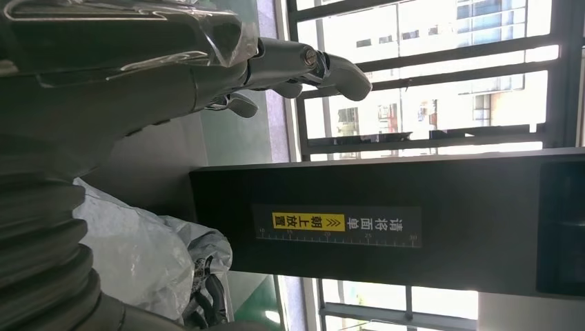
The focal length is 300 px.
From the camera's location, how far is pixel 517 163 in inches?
10.74

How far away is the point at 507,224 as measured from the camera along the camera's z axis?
0.936 ft

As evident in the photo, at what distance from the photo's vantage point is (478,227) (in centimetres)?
29.4

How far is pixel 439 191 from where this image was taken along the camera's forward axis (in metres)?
0.299

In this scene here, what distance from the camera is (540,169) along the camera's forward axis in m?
0.268

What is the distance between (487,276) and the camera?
0.989 feet

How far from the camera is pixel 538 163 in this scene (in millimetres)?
268
